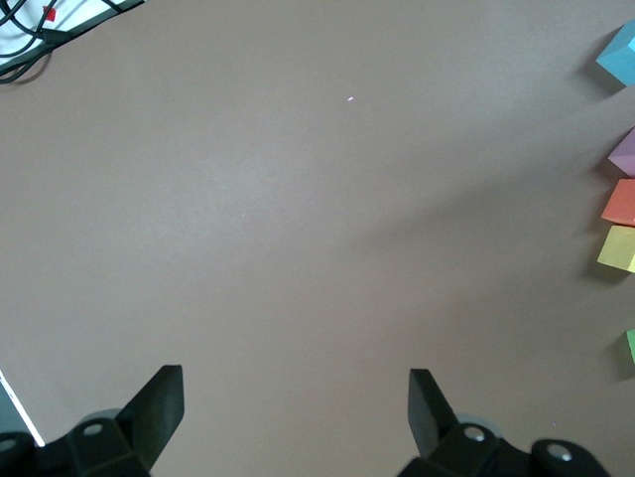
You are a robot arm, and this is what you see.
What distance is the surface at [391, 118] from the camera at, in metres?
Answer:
0.561
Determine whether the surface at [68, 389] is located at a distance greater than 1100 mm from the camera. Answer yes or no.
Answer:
no
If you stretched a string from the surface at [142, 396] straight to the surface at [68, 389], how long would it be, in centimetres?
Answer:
69.4
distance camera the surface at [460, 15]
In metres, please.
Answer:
0.533
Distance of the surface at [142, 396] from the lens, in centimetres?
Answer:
12.4
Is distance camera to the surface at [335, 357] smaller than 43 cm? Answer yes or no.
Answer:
no
